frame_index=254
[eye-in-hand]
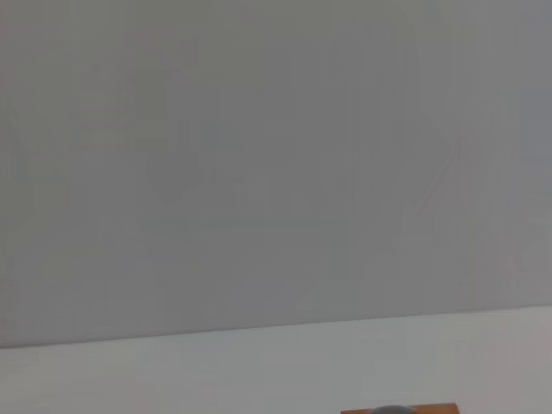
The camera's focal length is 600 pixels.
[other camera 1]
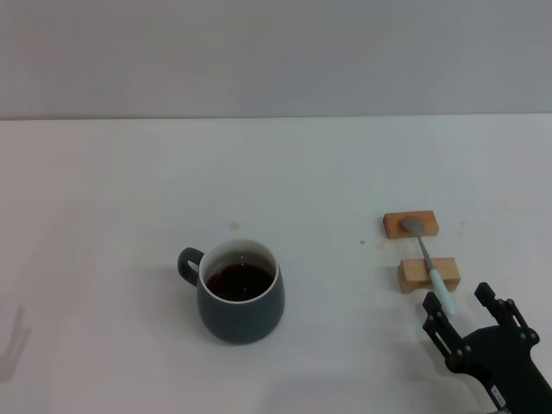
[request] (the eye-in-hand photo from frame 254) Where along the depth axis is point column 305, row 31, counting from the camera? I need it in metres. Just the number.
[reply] 0.492
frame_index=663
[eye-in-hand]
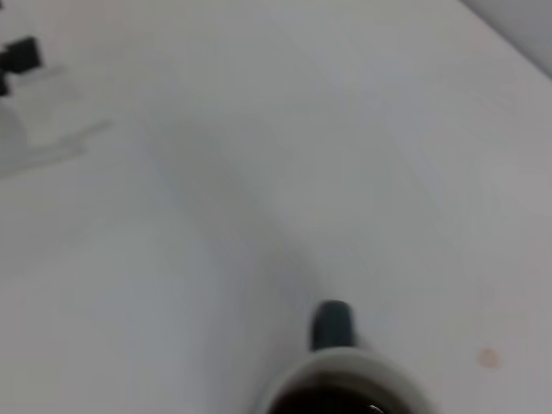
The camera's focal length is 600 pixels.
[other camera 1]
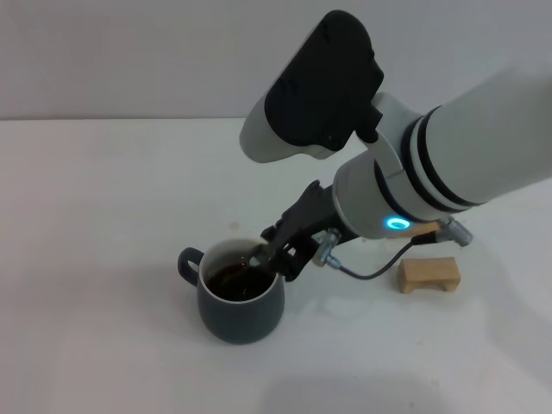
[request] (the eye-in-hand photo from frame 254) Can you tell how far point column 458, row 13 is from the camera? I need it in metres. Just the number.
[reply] 0.480
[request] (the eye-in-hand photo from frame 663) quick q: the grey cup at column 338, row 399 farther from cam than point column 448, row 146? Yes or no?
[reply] No
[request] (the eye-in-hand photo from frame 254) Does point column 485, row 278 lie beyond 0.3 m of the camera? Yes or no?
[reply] Yes
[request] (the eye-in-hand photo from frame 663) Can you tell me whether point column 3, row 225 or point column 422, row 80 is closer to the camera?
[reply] point column 3, row 225
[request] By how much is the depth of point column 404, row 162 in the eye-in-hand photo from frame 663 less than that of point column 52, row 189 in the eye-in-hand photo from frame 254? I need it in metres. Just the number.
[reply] 0.132
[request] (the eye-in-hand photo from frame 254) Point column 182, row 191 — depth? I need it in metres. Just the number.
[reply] 0.537
